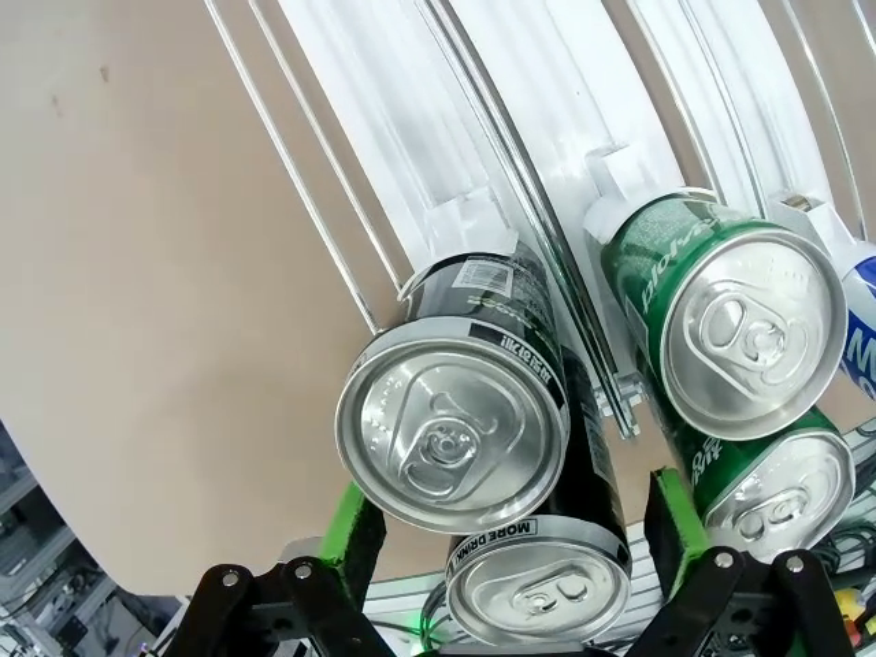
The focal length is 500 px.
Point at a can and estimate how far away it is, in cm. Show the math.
Location: (452, 423)
Edges: (337, 415), (560, 376)
Span in the image = √((560 - 337)² + (415 - 376)²) = 226 px
Actual span ≈ 5.2 cm
Distance = focal length · actual span / span in the image = 500 · 5.2 / 226 = 11.5 cm
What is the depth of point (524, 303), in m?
0.13
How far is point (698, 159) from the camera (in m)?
0.20
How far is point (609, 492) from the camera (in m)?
0.14
